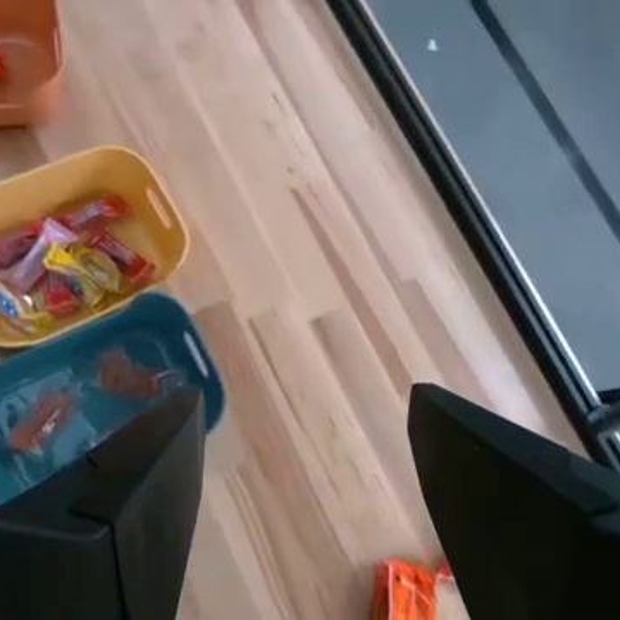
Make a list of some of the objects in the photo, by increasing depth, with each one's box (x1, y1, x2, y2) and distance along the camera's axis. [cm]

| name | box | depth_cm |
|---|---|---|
| red wrapped candy | [43, 270, 81, 319] | 40.1 |
| yellow wrapped candy | [45, 245, 117, 308] | 40.2 |
| brown wrapped candy | [100, 350, 181, 400] | 40.2 |
| yellow wrapped candy | [71, 246, 126, 293] | 41.3 |
| red wrapped candy | [88, 231, 155, 288] | 42.0 |
| red wrapped candy | [60, 196, 129, 232] | 42.5 |

